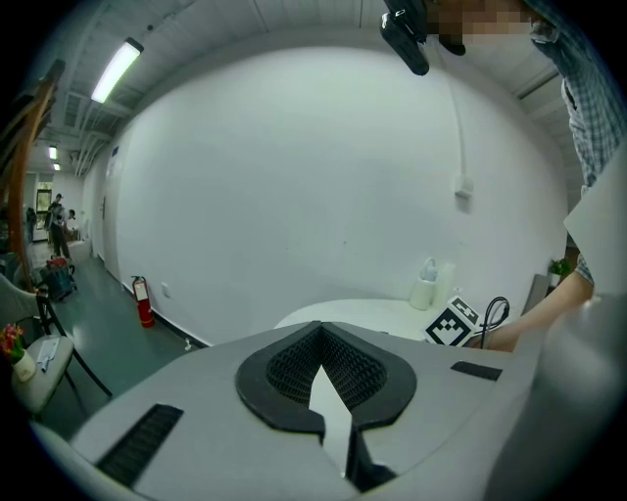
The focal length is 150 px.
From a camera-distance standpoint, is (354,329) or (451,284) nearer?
(354,329)

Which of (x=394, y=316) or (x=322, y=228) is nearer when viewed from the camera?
(x=394, y=316)

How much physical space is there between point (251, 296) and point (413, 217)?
2.762ft

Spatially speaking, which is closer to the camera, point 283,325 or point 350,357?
point 350,357

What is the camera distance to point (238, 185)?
2.063 feet

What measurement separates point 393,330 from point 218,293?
85.4 centimetres

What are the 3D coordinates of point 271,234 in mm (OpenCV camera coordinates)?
(-202, -65, 641)

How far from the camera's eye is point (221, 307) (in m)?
0.741

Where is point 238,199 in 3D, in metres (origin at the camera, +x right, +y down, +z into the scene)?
(-0.374, -0.238, 0.638)

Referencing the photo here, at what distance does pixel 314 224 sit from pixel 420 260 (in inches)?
19.25

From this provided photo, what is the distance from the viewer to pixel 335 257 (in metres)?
0.620

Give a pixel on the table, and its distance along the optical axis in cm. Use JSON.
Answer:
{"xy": [362, 316], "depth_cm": 46.2}

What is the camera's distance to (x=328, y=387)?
8.29 inches

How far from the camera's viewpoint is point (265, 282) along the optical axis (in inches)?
26.65

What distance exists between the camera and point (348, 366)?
75 millimetres

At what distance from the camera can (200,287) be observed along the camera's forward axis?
74.3cm

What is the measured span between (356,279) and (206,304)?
0.887 metres

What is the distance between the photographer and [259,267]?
0.671 metres
